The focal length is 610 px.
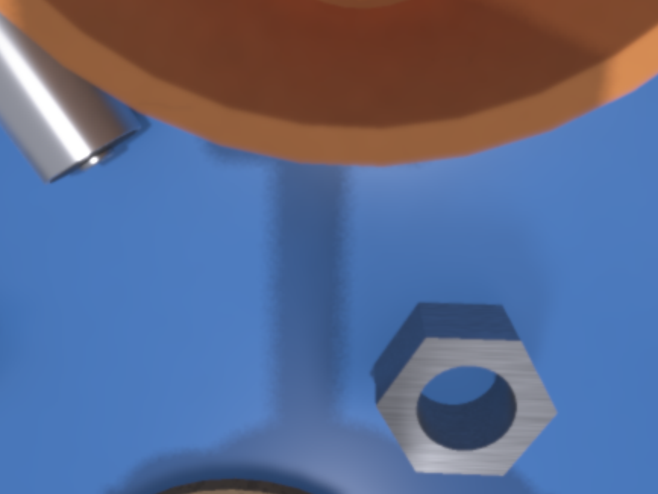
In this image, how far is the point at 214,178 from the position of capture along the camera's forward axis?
0.422ft

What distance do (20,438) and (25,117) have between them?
0.290ft

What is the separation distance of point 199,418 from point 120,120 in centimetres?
7.5

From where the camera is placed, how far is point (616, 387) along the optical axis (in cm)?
14.0

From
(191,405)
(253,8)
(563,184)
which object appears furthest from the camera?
(191,405)

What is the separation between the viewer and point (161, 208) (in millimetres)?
132

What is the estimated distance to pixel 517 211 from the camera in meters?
0.128

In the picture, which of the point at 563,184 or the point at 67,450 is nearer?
the point at 563,184

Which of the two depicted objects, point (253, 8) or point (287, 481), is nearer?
point (253, 8)

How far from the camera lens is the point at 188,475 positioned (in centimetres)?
15.5

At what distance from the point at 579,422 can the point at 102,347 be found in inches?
4.48

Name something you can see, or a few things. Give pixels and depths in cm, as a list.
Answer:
- battery (32, 90): 10.4 cm
- nut (476, 422): 13.6 cm

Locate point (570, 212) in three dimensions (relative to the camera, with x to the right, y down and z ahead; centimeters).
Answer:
(5.1, -0.7, 12.7)

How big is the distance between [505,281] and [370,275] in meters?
0.030

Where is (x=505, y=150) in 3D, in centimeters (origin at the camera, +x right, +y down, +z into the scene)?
(3.6, -2.0, 12.4)

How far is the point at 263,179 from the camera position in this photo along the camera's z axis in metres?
0.128

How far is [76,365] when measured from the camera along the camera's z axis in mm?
146

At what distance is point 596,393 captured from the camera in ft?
0.463
